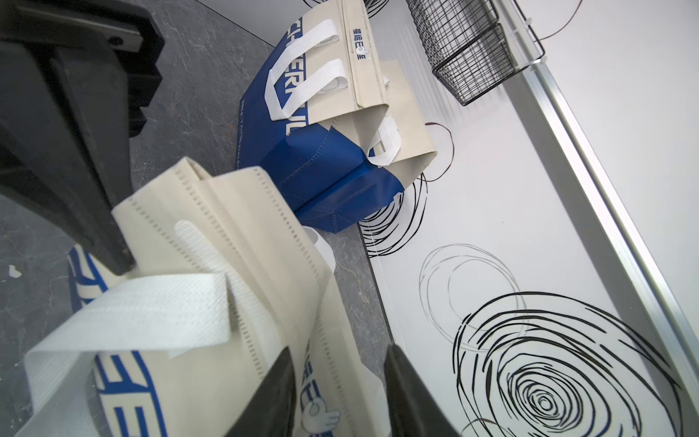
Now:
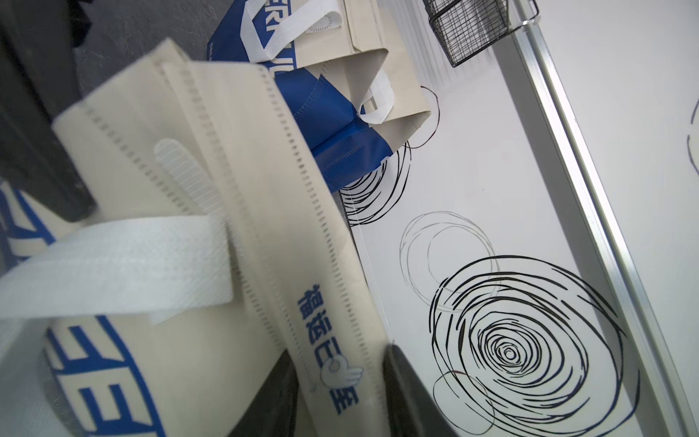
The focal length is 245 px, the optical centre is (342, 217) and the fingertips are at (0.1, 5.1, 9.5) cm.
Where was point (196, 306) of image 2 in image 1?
[200, 345]
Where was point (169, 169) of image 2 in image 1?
[185, 240]
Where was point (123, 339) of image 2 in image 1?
[148, 369]
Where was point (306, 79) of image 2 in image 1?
[318, 131]
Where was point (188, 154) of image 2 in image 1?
[197, 230]
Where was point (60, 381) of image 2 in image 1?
[101, 399]
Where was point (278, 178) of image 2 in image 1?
[264, 243]
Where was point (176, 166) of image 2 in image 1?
[189, 238]
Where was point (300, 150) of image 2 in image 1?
[289, 220]
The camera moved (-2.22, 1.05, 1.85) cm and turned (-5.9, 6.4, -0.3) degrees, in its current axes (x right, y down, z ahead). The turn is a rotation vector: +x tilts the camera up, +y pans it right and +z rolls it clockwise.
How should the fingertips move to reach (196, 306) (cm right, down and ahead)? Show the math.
Same point in image 1: (200, 345)
Lens distortion: small
Without the rotation = (200, 345) rotated by (5.9, -6.4, 0.3) degrees = (168, 322)
Shift in x = 168 − 196 = -28 px
Pixels from centre = 168 − 342 = -174 px
Depth = (focal length × move right − pixels from centre × move ahead) / shift = (245 × (-2.22) − (-174) × 1.85) / (-28) = (-543.9 − (-321.9)) / (-28) = -222 / (-28) = 7.9 cm
Right of the camera ≈ -4.8 cm
Down from the camera ≈ 2.7 cm
Offset = (right, down, depth) − fingertips = (-4.8, 2.7, 7.9) − (0.1, 5.1, 9.5) = (-4.9, -2.4, -1.6) cm
Would closing now pinch that exact spot? no
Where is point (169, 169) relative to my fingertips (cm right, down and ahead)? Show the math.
Same point in image 1: (185, 240)
Lens distortion: small, but non-square pixels can throw off triangulation
Depth ≈ 7.7 cm
Right of the camera = (x − centre x) × depth / focal length = (169 − 342) × 7.7 / 245 = -5.4 cm
Down from the camera = (y − centre y) × depth / focal length = (169 − 217) × 7.7 / 245 = -1.5 cm
Offset = (right, down, depth) − fingertips = (-5.4, -1.5, 7.7) − (0.1, 5.1, 9.5) = (-5.5, -6.6, -1.8) cm
Would closing now pinch that exact spot? no
